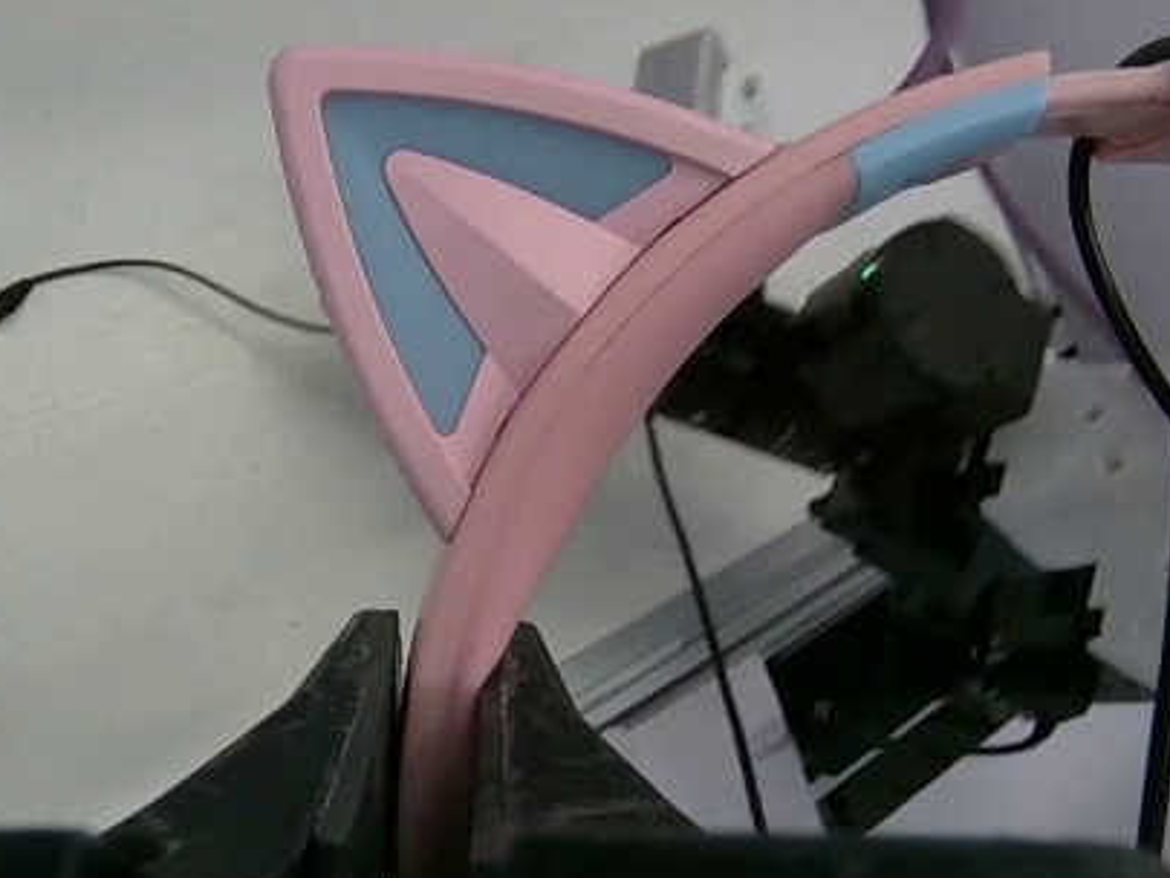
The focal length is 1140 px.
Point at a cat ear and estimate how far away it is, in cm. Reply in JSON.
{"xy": [472, 197], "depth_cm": 11.9}
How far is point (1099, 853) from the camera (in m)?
0.036
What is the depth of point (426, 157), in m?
0.119
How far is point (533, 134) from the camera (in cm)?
11.9
